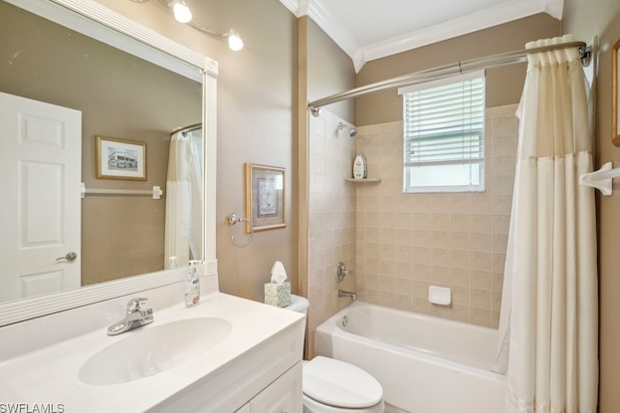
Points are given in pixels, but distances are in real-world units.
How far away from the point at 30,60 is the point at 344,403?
178 centimetres

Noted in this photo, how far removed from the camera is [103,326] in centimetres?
95

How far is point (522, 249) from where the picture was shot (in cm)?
125

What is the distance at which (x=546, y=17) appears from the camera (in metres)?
1.86

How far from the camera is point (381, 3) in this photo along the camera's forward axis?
6.24 feet

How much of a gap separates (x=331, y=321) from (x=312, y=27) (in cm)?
221

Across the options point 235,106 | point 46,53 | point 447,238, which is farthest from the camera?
point 447,238

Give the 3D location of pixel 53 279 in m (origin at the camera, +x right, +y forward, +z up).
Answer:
(-0.83, 0.87, -0.23)

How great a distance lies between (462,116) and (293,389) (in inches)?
88.7

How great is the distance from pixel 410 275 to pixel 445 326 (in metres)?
0.47

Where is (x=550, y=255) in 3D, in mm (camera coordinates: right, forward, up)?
(1093, 1191, -221)

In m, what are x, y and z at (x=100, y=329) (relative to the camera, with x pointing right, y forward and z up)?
(-0.73, 0.94, -0.43)

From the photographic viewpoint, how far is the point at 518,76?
76.5 inches

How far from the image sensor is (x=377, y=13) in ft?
6.59

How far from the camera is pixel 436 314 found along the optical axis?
2.23 meters

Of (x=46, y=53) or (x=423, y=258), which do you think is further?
(x=423, y=258)

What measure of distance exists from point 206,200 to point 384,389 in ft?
5.28

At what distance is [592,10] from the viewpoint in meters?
1.19

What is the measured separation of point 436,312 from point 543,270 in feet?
3.94

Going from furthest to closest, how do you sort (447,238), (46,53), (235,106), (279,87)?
1. (447,238)
2. (279,87)
3. (235,106)
4. (46,53)

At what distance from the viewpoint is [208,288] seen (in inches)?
51.0

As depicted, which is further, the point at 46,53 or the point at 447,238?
the point at 447,238

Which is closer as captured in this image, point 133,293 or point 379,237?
point 133,293
